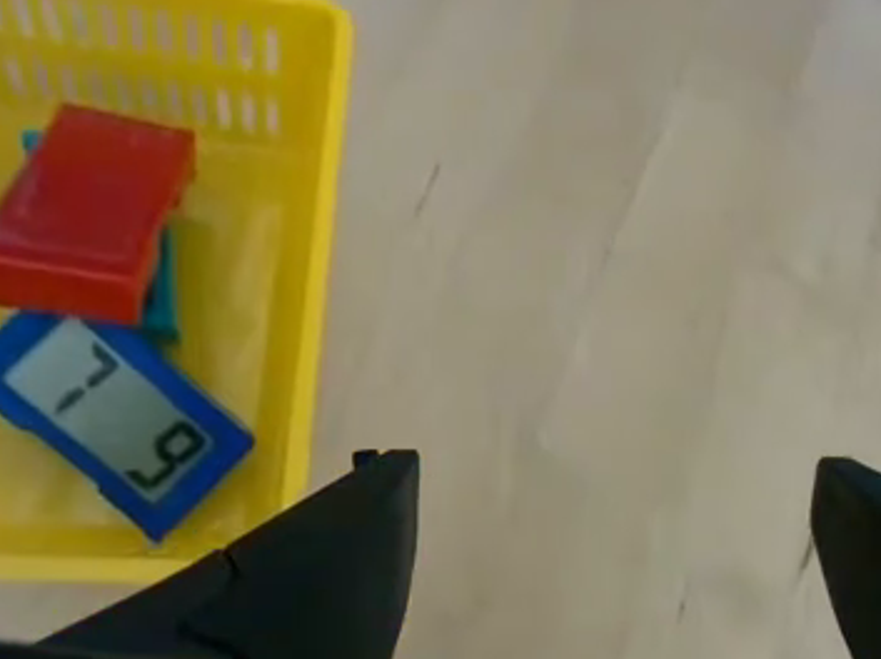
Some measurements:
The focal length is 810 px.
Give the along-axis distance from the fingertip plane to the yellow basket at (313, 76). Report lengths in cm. About 14.3 cm
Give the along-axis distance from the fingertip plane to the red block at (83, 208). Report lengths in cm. About 9.2 cm
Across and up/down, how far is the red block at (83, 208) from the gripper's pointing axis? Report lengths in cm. 11.7 cm to the left / 2.2 cm up
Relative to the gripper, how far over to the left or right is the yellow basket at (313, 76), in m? 0.074 m to the left
